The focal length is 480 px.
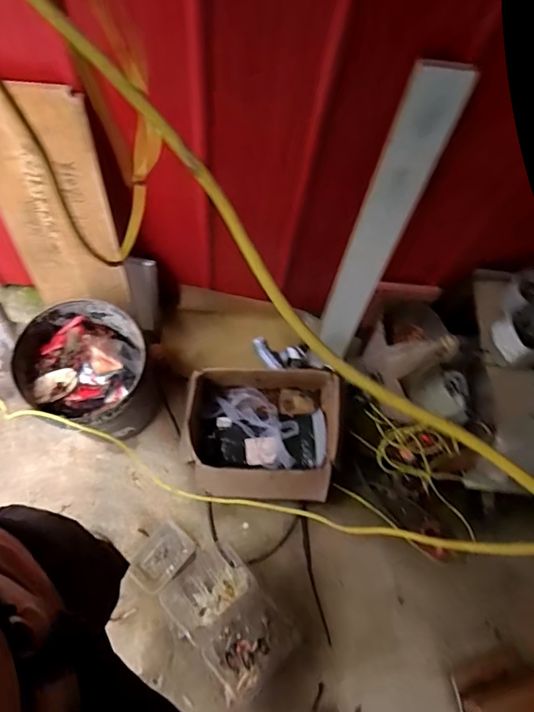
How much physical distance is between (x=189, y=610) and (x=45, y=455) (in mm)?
582

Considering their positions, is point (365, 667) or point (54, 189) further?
point (365, 667)

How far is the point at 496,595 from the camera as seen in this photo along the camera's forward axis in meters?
1.306

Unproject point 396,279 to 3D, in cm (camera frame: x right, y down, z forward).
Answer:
(37.1, -21.9, 137.9)

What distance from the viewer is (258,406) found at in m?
1.430

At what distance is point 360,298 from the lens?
4.235 feet

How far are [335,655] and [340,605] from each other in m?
0.118

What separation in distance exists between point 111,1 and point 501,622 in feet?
5.975

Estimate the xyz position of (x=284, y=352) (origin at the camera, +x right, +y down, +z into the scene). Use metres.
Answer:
(0.054, -0.012, 1.523)

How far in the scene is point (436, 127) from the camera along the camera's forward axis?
34.07 inches

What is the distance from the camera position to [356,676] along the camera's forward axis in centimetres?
124.2

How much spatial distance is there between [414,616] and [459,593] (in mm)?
141

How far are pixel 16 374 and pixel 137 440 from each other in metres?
0.387

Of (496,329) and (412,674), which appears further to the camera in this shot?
(412,674)

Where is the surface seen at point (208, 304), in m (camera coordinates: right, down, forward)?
(-0.180, -0.157, 1.469)

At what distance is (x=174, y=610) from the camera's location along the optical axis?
1.193 m

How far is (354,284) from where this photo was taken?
1264 mm

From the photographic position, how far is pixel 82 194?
3.292ft

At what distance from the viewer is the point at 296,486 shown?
1.250 metres

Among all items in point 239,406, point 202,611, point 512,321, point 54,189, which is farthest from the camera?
point 239,406

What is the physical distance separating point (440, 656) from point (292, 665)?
40.4 centimetres

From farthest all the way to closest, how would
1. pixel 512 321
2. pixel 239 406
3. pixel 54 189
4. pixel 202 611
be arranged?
1. pixel 239 406
2. pixel 202 611
3. pixel 512 321
4. pixel 54 189

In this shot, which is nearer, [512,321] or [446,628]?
[512,321]
